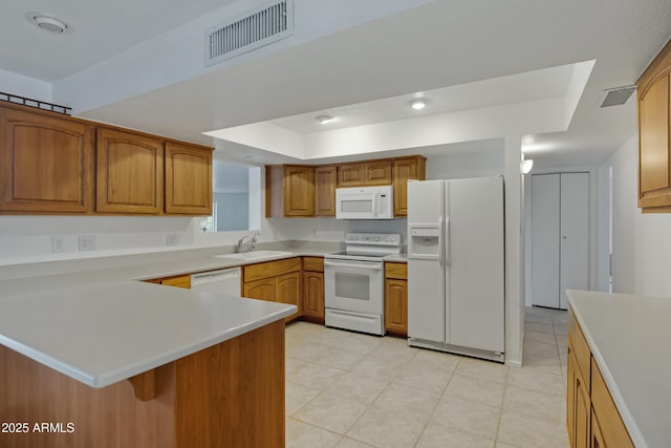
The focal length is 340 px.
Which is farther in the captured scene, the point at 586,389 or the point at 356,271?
the point at 356,271

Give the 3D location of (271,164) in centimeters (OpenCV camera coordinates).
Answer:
(-85, -79, 453)

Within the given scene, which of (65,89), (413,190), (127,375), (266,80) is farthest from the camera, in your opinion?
(413,190)

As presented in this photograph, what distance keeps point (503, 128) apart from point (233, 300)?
2.82m

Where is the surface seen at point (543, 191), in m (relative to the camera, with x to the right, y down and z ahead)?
(2.89, -0.45, 4.75)

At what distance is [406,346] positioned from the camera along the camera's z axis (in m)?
3.50

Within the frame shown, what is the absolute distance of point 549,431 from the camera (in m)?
2.09

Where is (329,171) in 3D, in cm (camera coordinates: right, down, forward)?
(-8, -69, 449)

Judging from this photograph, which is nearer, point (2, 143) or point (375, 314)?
point (2, 143)

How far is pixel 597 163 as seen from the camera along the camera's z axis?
434 cm

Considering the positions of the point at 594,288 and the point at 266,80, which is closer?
the point at 266,80

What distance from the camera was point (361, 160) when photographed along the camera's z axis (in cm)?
416

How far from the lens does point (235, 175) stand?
22.9 ft

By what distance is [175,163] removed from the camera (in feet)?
10.3

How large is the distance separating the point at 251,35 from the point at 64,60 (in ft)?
4.87

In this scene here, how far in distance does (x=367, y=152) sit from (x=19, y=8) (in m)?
2.90

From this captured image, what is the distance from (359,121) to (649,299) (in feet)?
9.16

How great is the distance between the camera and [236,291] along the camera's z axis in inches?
132

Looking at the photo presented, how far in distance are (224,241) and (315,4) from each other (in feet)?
10.1

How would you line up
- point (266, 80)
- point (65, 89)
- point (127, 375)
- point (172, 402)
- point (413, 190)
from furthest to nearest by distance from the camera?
point (413, 190) → point (65, 89) → point (266, 80) → point (172, 402) → point (127, 375)

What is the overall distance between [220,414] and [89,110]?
2277 millimetres

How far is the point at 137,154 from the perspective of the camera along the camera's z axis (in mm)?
2848

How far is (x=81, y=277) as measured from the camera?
8.11 ft
